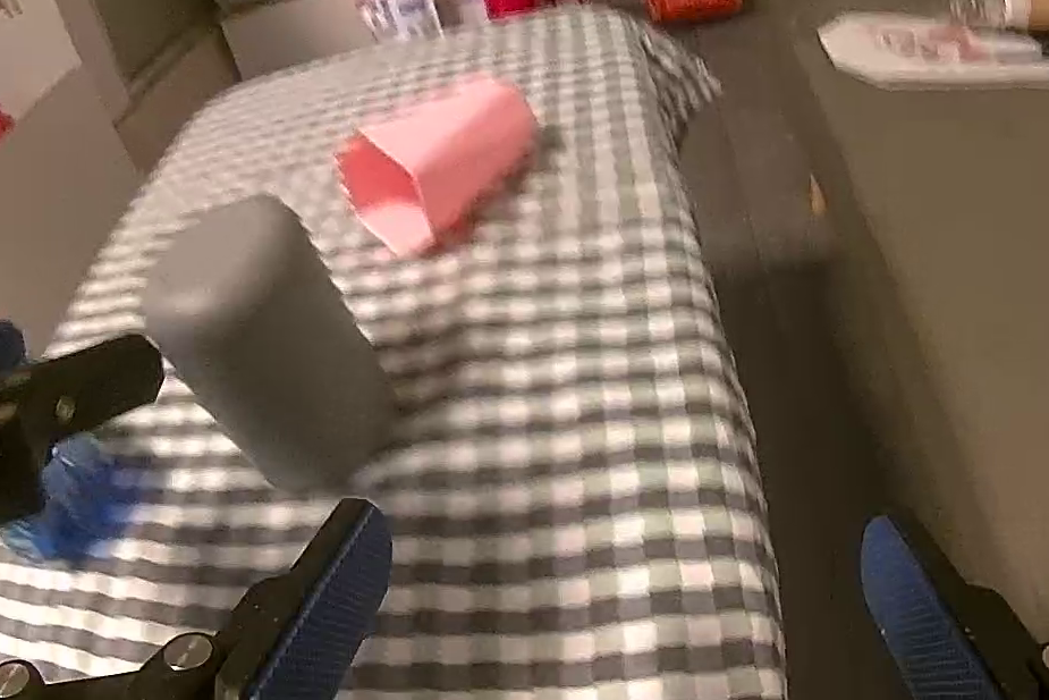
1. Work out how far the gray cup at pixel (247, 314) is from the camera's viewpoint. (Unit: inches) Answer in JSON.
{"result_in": 7.7}
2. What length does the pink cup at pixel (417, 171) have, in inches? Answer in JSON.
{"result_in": 4.3}
